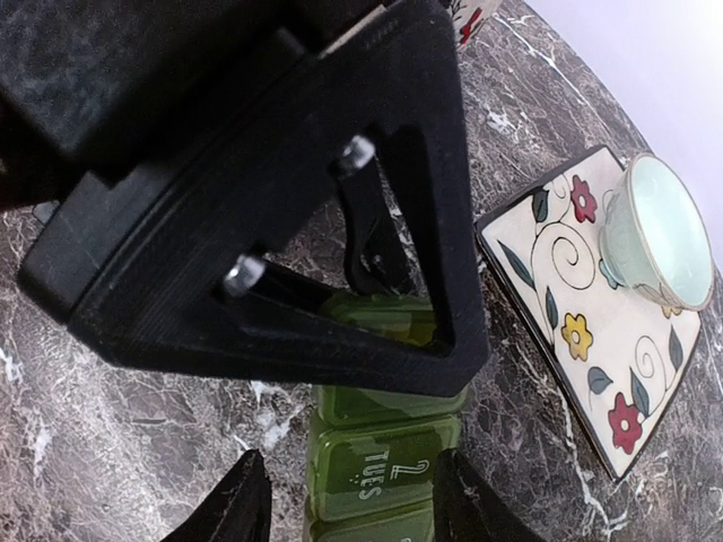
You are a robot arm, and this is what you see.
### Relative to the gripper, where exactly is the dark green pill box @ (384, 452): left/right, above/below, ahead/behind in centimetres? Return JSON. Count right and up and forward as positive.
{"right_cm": 0.8, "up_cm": 1.0, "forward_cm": -0.2}

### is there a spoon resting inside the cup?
no, there isn't

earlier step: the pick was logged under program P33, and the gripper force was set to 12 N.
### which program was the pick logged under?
the pick was logged under program P33.

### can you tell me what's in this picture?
a black gripper is over a green pill organizer on a dark marbled surface, with a pale cup sitting on a flower-patterned tile nearby.

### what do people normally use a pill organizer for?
sorting pills by day

